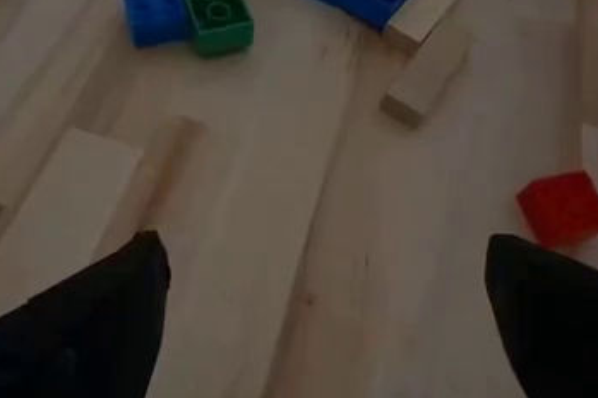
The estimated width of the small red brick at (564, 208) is 3.6 cm.
